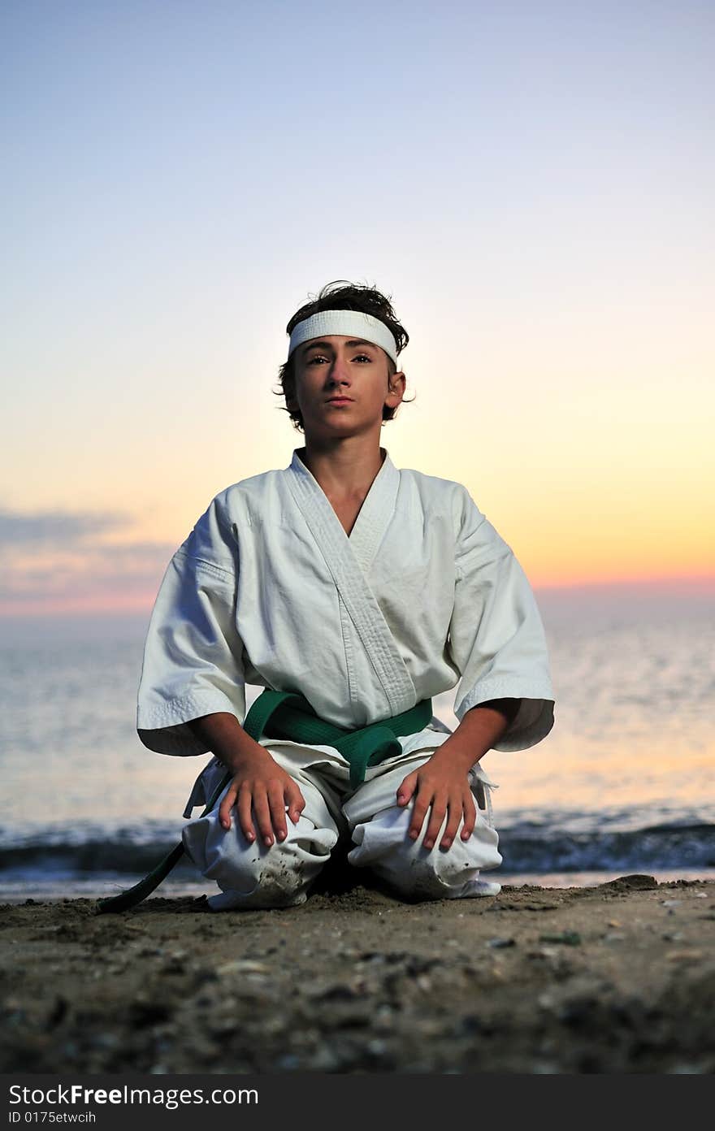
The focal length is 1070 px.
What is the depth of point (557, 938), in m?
2.326
